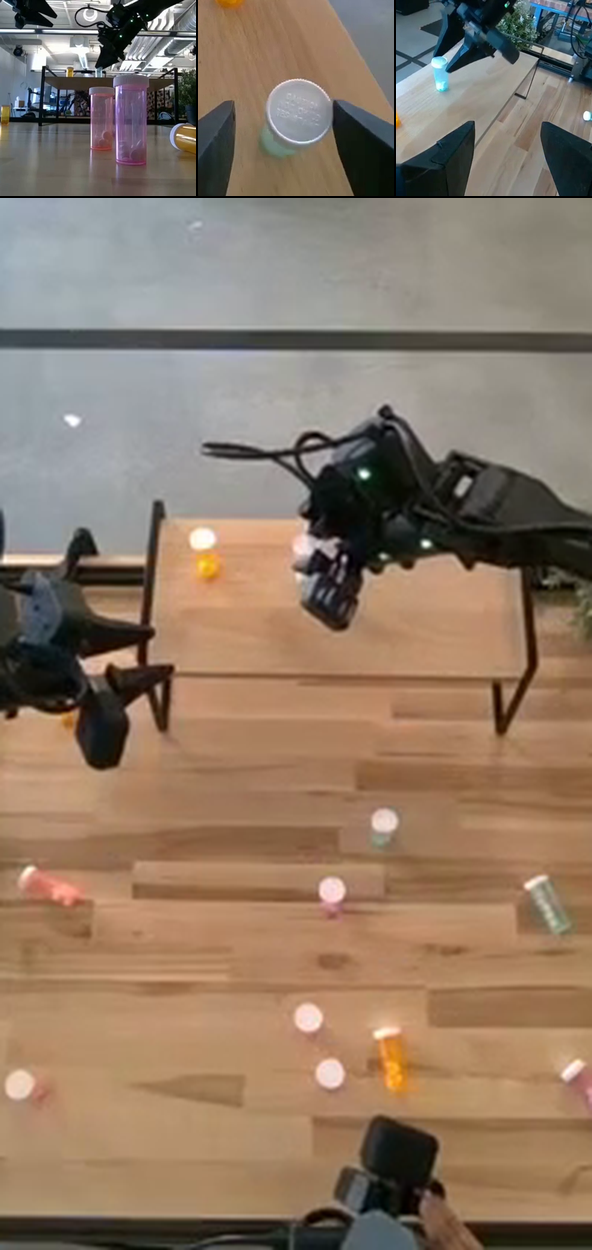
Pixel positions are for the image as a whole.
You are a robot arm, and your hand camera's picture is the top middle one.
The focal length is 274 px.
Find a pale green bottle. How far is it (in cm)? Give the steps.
Position in the image: (295, 117)
Endpoints: (291, 154), (304, 80)
Span in the image = √((304 - 291)² + (154 - 80)²) = 75 px
True span ≈ 2.9 cm
Depth = focal length · true span / span in the image = 274 · 2.9 / 75 = 10.6 cm
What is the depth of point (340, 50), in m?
0.190
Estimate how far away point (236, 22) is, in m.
0.191
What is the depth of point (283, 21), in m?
0.195
